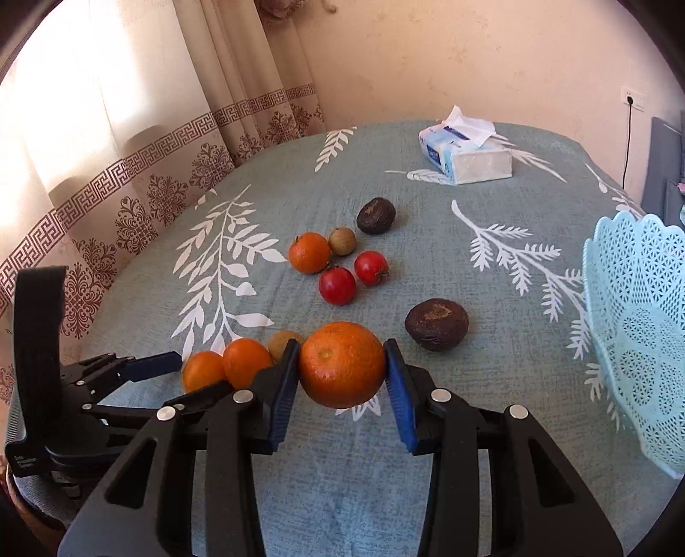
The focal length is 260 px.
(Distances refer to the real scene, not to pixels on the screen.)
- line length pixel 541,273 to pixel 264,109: 84.7 cm
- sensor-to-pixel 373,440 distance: 12.9 cm
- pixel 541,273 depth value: 17.2 cm
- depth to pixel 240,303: 23.8 cm
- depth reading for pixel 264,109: 68.3 cm
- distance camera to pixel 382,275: 20.5 cm
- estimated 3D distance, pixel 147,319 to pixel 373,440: 28.5 cm
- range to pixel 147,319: 25.6 cm
